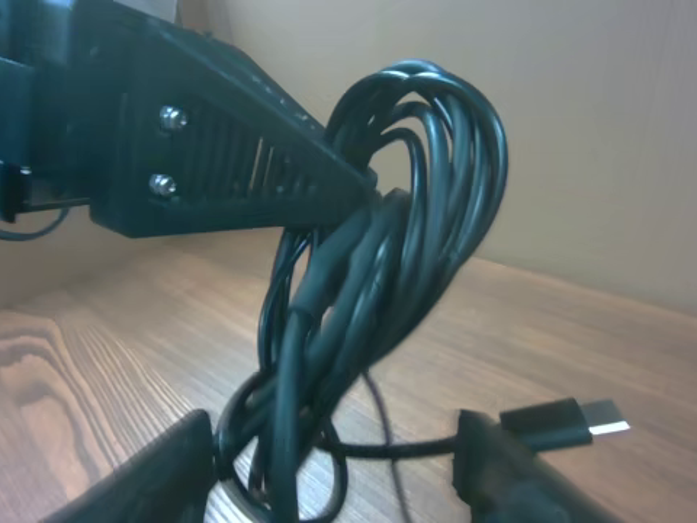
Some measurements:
Operator: Is the distance from the camera to the spot at pixel column 687, row 356 smaller than the distance from the camera to the spot at pixel column 639, row 279?
Robot: Yes.
Operator: I'm trying to tell which is farther from the camera, the spot at pixel column 314, row 199 or the spot at pixel column 468, row 53.
Robot: The spot at pixel column 468, row 53.
Operator: How far back from the lens is the spot at pixel column 115, row 172?
Robot: 14.1cm.
Operator: From where this photo was taken, how far away is the spot at pixel column 89, row 173?
Robot: 14.1cm.
Operator: The spot at pixel column 639, row 279 and the spot at pixel column 115, row 172: distance?
Robot: 69.5cm.
Operator: What distance is the spot at pixel column 414, row 340 from the camera at?
Robot: 62.6cm.
Operator: Please determine how far apart the spot at pixel column 89, row 173 and the spot at pixel column 314, row 199 are.
Robot: 6.9cm.
